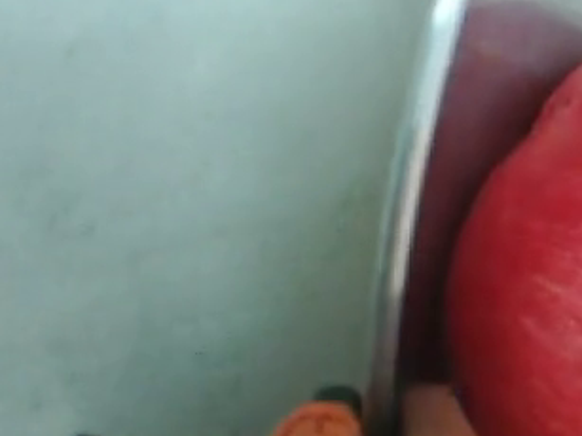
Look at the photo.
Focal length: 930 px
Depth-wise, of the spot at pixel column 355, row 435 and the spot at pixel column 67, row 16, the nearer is the spot at pixel column 355, row 435.
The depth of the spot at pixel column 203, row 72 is 6.0 inches.
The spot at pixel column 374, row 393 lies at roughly 4.3 inches from the camera.
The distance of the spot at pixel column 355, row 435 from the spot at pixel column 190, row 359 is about 2.0 inches.
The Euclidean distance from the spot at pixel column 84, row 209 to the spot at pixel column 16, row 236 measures 0.4 inches.
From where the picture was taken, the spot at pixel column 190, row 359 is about 5.7 inches away.
